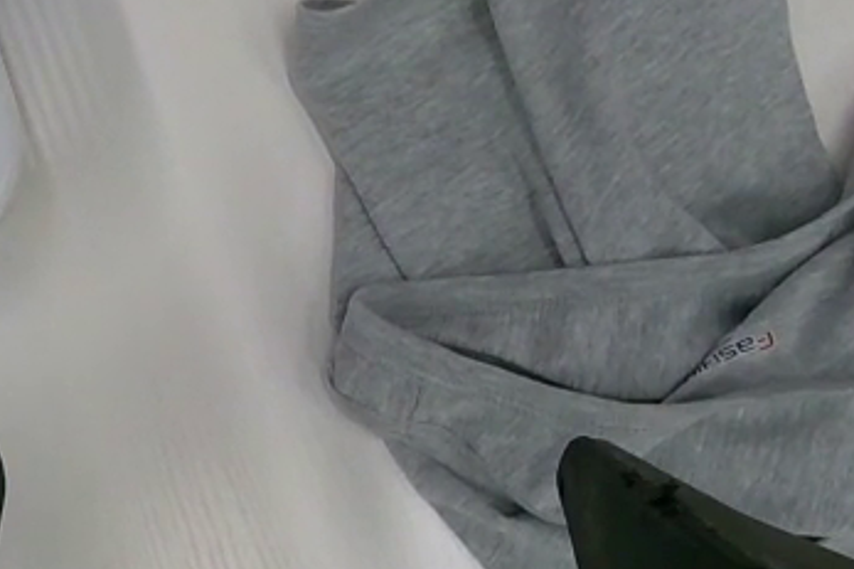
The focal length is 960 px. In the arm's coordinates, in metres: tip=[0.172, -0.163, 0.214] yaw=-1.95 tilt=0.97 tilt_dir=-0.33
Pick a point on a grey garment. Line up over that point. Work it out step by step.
Grey garment: at (601, 237)
Spot straight below the gripper: (334, 452)
Error right in the image ≈ 0.091 m
Error up in the image ≈ 0.074 m
Image right, in the arm's axes = (cos(yaw), sin(yaw)) = (cos(-1.95), sin(-1.95)) = (-0.370, -0.929)
Image up, in the arm's axes = (-sin(yaw), cos(yaw)) = (0.929, -0.370)
Move = error right · image right + error up · image up = 0.091 · (-0.370, -0.929) + 0.074 · (0.929, -0.370) = (0.035, -0.112) m
Goal = tip + move = (0.172, -0.163) + (0.035, -0.112) = (0.207, -0.275) m
Distance to move = √(0.035² + (-0.112)²) = 0.117 m
Lined up to begin with (within 0.02 m)? 0.117 ≥ 0.02, so no
